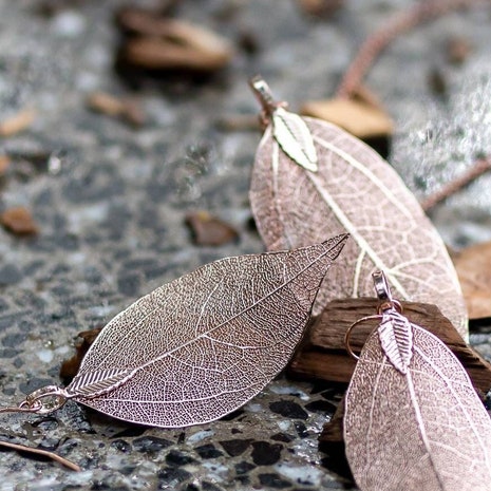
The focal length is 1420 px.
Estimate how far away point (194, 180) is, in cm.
37.2
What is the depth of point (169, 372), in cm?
28.5
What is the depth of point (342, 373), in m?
0.29
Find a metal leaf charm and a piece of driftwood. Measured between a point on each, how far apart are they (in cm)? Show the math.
Metal leaf charm: at (200, 340), depth: about 28.6 cm
Piece of driftwood: at (341, 365), depth: about 29.4 cm
Gap across the image: about 2.9 cm
Depth gap = 29.4 - 28.6 = 0.8 cm
Straight-line distance = sqrt(gap across the image^2 + depth gap^2) = sqrt(2.9^2 + 0.8^2) = 3.0 cm
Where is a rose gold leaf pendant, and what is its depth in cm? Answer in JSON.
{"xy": [419, 434], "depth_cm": 26.7}
